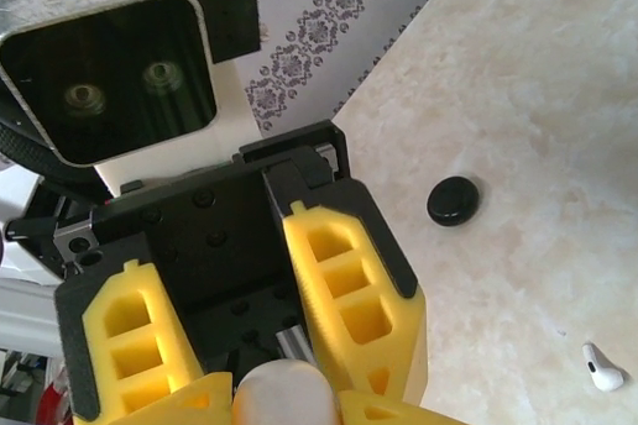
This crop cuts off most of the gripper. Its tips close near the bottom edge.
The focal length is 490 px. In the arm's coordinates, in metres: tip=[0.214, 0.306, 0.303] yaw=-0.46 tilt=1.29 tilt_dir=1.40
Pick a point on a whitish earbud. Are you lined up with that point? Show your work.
Whitish earbud: pixel (603, 371)
Where the gripper would land if it went straight down: (296, 407)
Offset right in the picture: about 0.000 m
Offset up in the picture: about 0.096 m
Picture right, in the arm's axes = (cos(yaw), sin(yaw)) = (cos(-0.46), sin(-0.46)) = (0.896, -0.444)
Picture up, in the arm's axes = (-sin(yaw), cos(yaw)) = (0.444, 0.896)
Move = offset right * picture right + offset up * picture up = 0.000 * (0.896, -0.444) + 0.096 * (0.444, 0.896) = (0.043, 0.086) m
New position = tip + move = (0.214, 0.306) + (0.043, 0.086) = (0.257, 0.392) m
Distance to move = sqrt(0.043^2 + 0.086^2) = 0.096 m
Lined up (within 0.02 m)? 0.096 >= 0.02, so no
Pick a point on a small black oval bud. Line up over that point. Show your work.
Small black oval bud: pixel (453, 200)
Where the gripper would land if it went straight down: (296, 407)
Offset right in the picture: about -0.054 m (measured parallel to the ground, though from here the point appears right of the landing spot)
Offset up in the picture: about 0.272 m
Picture right, in the arm's axes = (cos(yaw), sin(yaw)) = (cos(-0.46), sin(-0.46)) = (0.896, -0.444)
Picture up, in the arm's axes = (-sin(yaw), cos(yaw)) = (0.444, 0.896)
Move = offset right * picture right + offset up * picture up = -0.054 * (0.896, -0.444) + 0.272 * (0.444, 0.896) = (0.072, 0.268) m
New position = tip + move = (0.214, 0.306) + (0.072, 0.268) = (0.286, 0.574) m
Distance to move = sqrt(0.072^2 + 0.268^2) = 0.278 m
Lined up already (within 0.02 m)? 0.278 >= 0.02, so no
